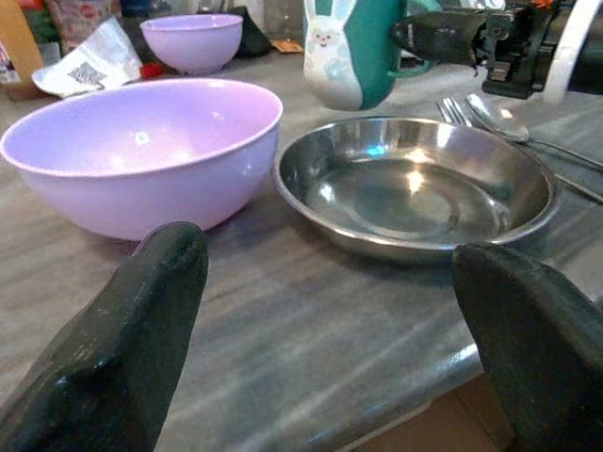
Prompt: depth of the cutlery seen at <490, 112>
Give it in mm.
Response: 329 mm

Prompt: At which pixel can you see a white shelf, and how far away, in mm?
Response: white shelf not found

